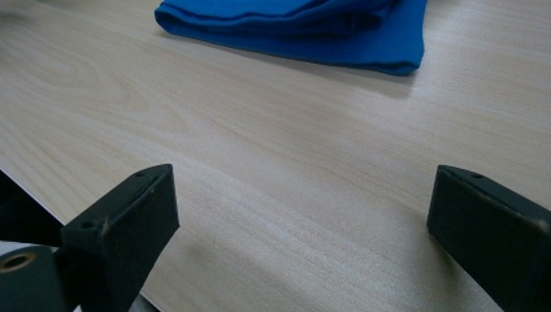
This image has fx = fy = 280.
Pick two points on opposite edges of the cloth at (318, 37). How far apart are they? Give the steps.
Physical size: about 14.8 cm
Endpoints: (186, 37), (422, 37)
Size in pixels = 422 - 186 = 236 px
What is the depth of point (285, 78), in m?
0.16
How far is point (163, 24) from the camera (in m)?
0.19
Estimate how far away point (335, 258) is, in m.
0.10
